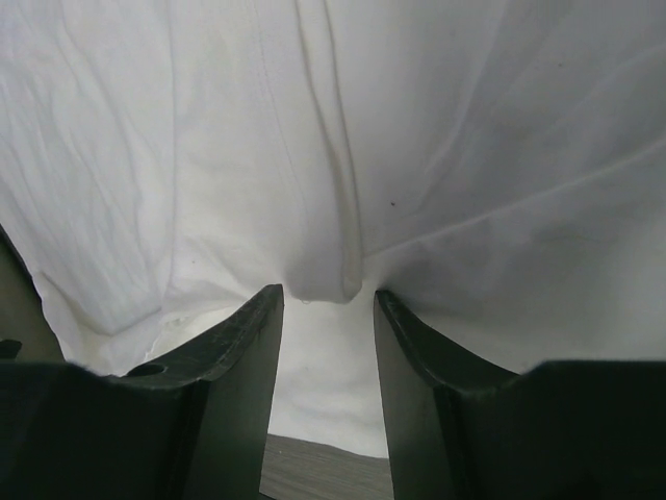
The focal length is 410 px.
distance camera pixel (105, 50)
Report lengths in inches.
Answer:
7.4
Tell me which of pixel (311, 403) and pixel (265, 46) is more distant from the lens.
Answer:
pixel (311, 403)
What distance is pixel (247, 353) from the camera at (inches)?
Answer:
3.5
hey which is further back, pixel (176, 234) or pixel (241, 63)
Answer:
pixel (176, 234)
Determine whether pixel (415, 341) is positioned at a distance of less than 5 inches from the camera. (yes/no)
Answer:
Yes
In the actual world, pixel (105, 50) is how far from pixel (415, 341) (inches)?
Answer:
7.6
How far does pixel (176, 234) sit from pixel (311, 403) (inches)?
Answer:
3.8
